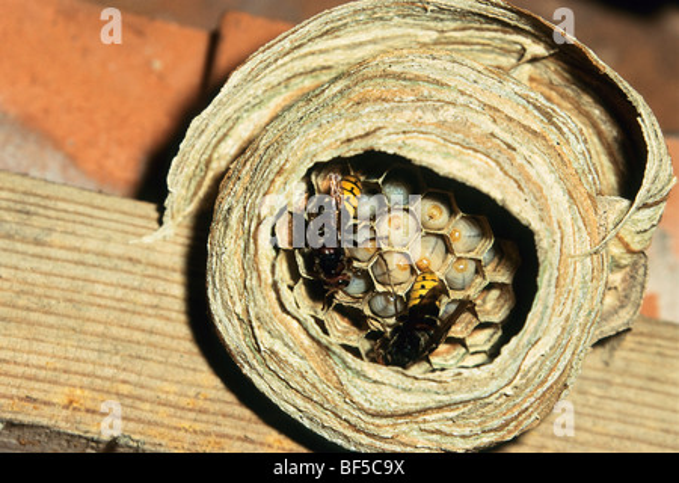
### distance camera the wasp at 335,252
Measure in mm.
221

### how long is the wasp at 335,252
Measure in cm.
2.3

